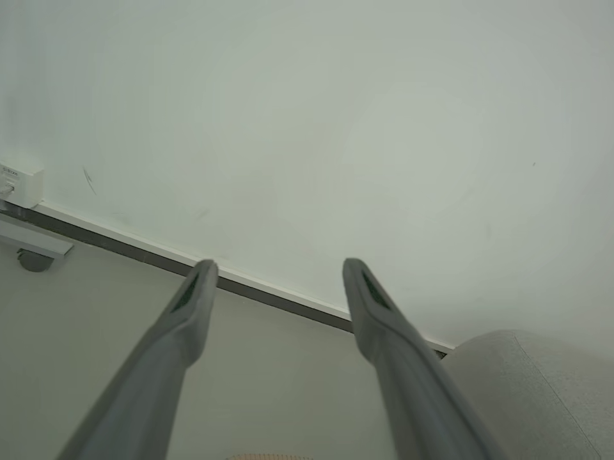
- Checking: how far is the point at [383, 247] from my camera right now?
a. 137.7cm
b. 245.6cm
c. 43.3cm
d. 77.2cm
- d.
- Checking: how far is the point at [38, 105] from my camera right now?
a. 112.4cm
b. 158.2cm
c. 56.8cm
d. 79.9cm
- c.
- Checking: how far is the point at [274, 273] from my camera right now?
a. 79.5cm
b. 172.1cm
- a.
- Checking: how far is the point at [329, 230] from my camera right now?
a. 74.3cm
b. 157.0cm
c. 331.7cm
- a.
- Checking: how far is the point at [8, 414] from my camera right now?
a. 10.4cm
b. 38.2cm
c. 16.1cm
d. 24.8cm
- b.
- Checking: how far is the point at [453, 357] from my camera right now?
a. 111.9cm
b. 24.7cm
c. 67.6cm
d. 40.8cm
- c.
